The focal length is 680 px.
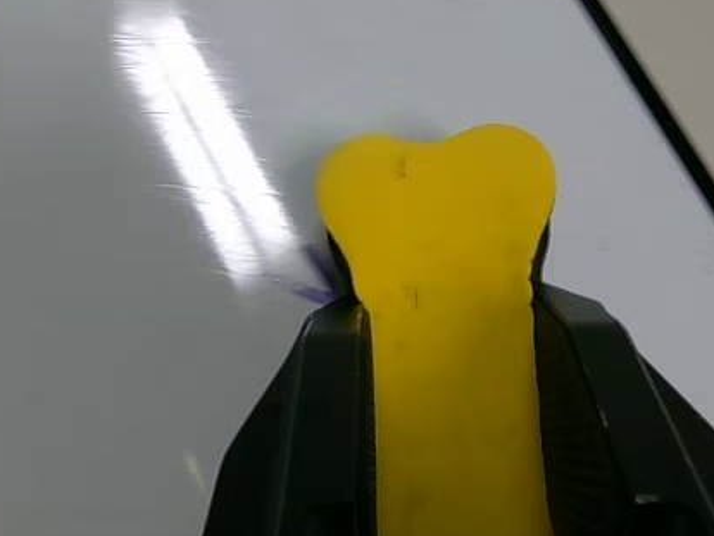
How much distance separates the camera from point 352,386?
7.2cm

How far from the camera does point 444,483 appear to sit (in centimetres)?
8.5

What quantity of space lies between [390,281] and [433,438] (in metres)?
0.021

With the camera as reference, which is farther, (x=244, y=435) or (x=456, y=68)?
(x=456, y=68)

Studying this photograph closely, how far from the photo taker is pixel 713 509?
0.061 meters

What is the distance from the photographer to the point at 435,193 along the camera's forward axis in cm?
9.6

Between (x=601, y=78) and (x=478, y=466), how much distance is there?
0.078 meters

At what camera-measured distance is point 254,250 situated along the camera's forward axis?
0.116 m

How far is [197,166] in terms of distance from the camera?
117 millimetres

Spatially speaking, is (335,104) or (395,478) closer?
(395,478)

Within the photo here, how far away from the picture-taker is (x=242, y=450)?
6.9 centimetres

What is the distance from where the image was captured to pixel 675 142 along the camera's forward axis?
0.124 metres

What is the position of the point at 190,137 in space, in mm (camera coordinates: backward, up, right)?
(-118, 23, -29)

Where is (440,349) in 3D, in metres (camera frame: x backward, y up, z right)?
(-0.092, -0.011, 0.011)

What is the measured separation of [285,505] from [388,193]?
47mm

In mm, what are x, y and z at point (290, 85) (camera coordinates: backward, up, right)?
(-121, 33, -12)

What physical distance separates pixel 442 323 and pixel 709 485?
0.039m

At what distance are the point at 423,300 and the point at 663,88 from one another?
7.1cm

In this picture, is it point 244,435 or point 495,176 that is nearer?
point 244,435

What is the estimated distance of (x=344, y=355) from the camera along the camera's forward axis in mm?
78

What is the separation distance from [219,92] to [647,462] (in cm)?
9.1
